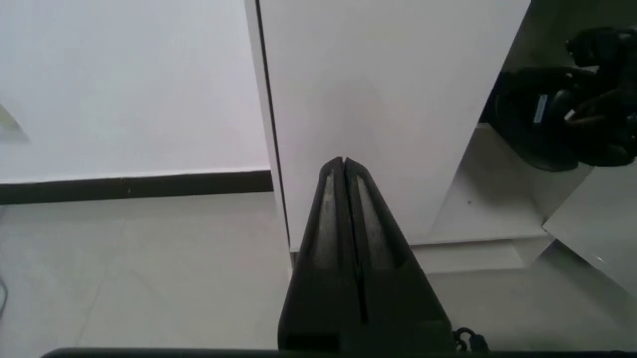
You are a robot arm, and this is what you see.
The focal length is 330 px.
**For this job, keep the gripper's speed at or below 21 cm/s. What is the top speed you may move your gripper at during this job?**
21 cm/s

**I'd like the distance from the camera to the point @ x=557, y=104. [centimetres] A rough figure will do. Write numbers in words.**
forty-one centimetres

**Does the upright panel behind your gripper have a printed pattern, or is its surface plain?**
Plain, no printed pattern

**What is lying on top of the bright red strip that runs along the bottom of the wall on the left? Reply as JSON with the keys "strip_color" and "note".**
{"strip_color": "black", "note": "The strip along the bottom of the wall is black, not bright red, and nothing is seen lying on it."}

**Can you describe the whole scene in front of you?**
My black gripper points forward over a pale floor, toward a large upright white panel. To the left is a pale wall with a dark strip along its base, and to the right is an open white compartment with dark objects inside.

